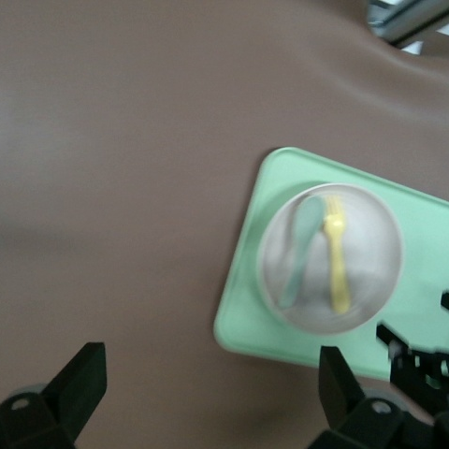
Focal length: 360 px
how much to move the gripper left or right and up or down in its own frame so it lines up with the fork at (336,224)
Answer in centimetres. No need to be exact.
right by 14 centimetres / up by 4 centimetres

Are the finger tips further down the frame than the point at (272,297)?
yes

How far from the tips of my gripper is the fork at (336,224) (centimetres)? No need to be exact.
33 centimetres

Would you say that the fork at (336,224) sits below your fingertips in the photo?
no

